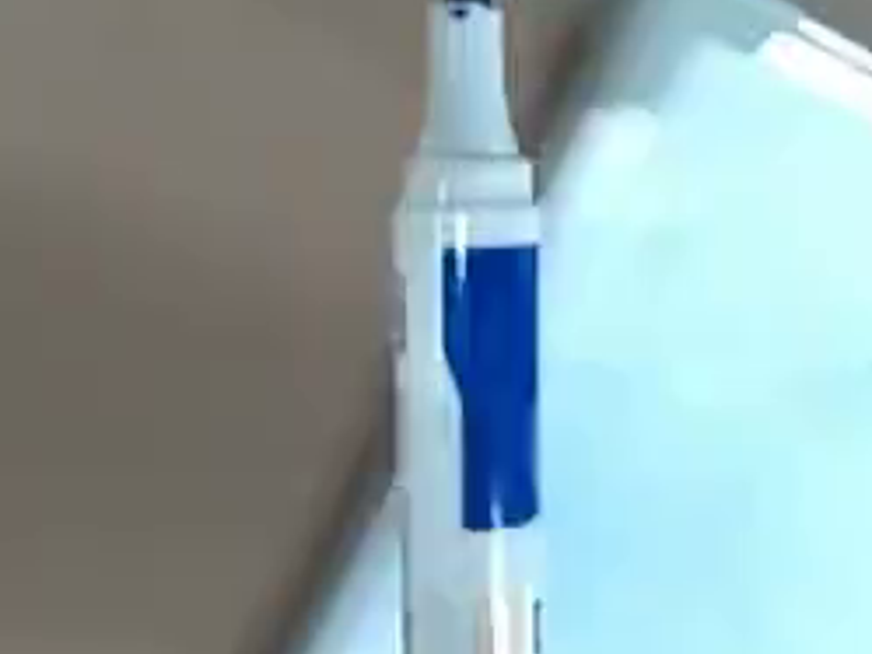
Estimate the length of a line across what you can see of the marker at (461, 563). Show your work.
Real size ≈ 1.3 cm
Edges: (404, 563), (537, 563)
Size in pixels = 537 - 404 = 133 px
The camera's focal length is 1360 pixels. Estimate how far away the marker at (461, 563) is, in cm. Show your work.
Depth = focal length · real size / size in pixels = 1360 · 1.3 / 133 = 13.3 cm
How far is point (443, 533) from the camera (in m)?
0.13
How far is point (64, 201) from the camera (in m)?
0.34
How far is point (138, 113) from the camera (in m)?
0.34
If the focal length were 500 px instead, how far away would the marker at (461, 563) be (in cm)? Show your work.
Depth = focal length · real size / size in pixels = 500 · 1.3 / 133 = 4.9 cm
